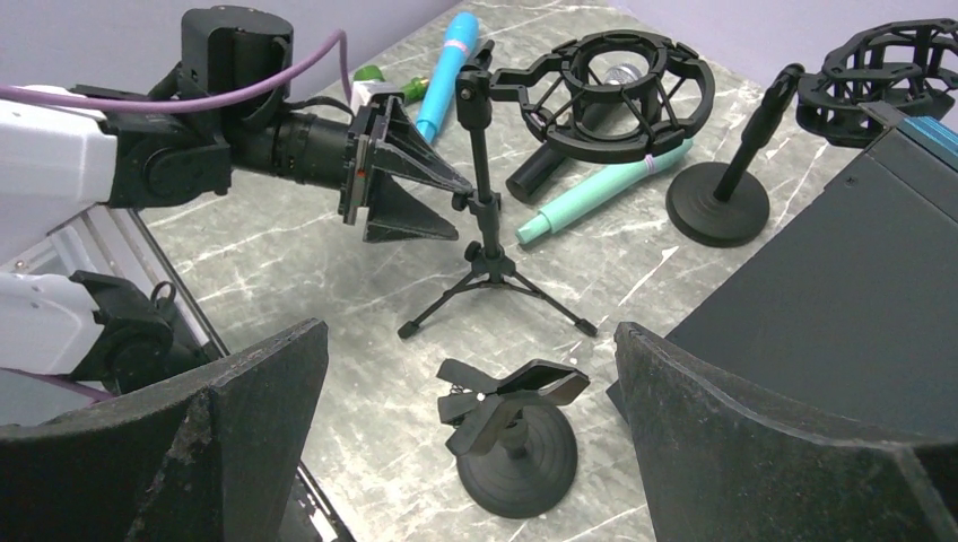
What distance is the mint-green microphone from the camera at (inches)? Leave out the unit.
21.5
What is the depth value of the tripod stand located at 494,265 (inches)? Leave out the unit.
18.5
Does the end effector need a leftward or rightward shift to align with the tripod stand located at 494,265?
right
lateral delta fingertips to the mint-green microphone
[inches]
5.9 right
